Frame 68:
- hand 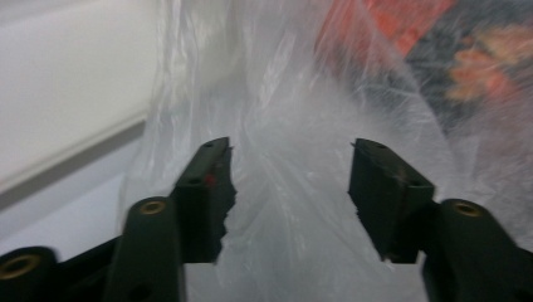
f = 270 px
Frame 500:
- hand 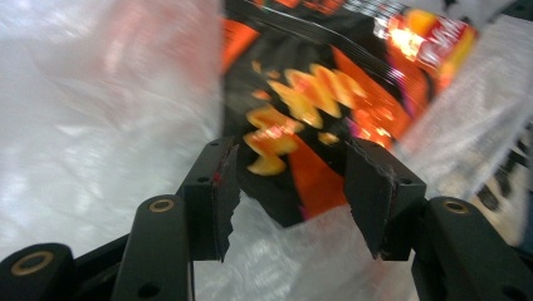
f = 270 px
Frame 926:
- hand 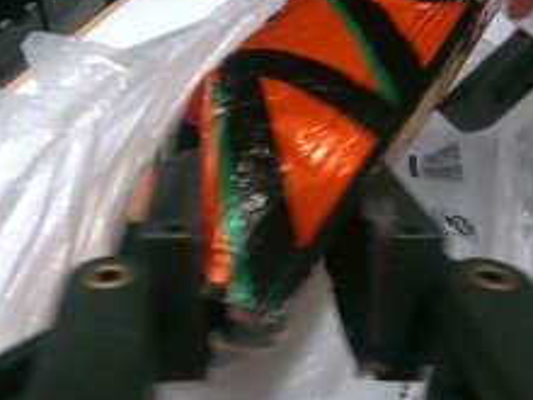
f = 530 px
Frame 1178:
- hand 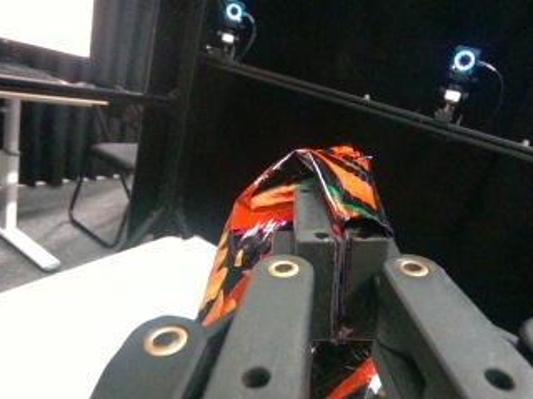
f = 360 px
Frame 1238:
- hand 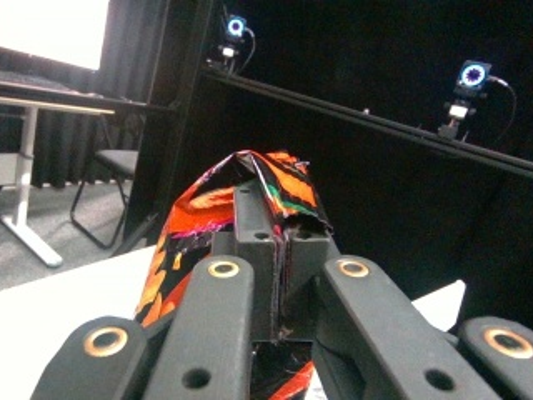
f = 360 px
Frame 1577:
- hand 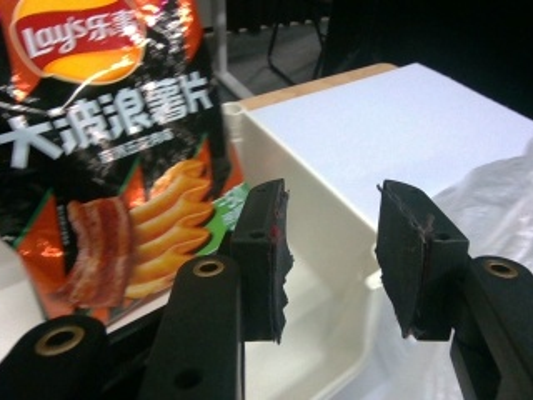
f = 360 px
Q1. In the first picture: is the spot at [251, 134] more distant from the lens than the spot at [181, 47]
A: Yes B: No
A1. B

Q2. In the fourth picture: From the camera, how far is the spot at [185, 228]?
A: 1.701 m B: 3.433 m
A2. A

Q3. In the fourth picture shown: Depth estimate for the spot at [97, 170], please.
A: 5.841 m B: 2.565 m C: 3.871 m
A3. B

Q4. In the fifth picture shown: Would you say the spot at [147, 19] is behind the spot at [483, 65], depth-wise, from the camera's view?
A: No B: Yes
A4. B

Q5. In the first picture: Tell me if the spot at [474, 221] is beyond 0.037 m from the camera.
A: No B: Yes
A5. B

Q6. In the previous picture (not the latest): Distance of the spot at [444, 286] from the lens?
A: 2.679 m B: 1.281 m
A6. B

